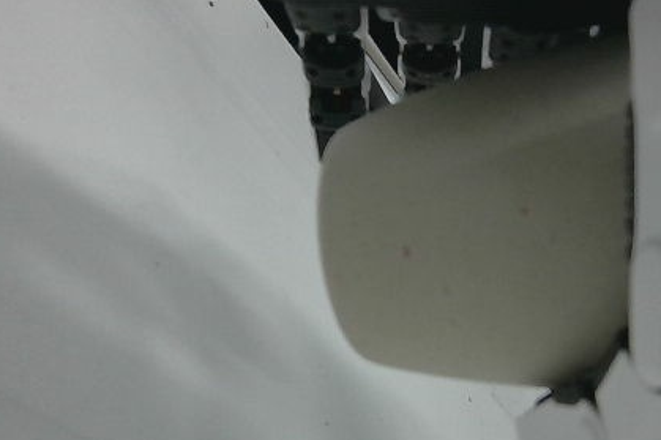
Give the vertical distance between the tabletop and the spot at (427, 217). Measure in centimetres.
15.1 cm.
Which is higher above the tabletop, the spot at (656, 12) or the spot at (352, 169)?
The spot at (656, 12).
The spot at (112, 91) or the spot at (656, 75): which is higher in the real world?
The spot at (656, 75).
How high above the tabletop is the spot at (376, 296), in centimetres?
13.7 cm.
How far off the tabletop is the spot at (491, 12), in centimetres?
17.2 cm.
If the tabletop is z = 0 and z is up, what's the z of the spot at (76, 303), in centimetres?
0.0 cm.
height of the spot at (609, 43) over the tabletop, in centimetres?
18.5 cm.
